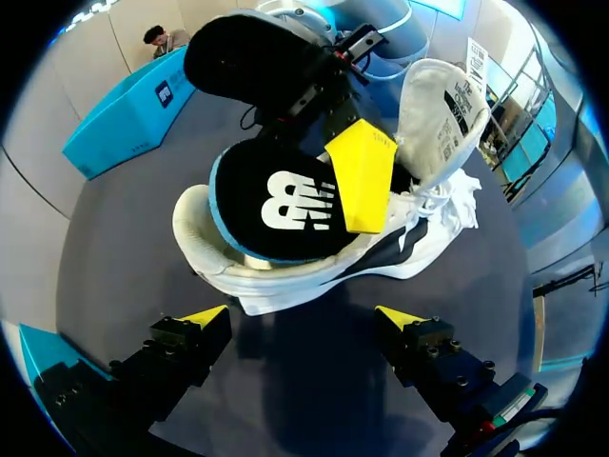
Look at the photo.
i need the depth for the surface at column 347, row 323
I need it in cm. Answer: 17.0 cm
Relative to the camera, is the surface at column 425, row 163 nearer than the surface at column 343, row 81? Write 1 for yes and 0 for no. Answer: 0
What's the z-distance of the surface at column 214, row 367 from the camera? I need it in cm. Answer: 15.3 cm
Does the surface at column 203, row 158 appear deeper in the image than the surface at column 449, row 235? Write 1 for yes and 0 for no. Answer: 1
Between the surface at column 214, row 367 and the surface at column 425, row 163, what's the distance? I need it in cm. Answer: 24.3 cm
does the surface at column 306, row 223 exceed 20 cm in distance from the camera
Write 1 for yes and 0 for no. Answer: 0
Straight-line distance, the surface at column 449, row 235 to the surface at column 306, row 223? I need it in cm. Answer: 15.3 cm
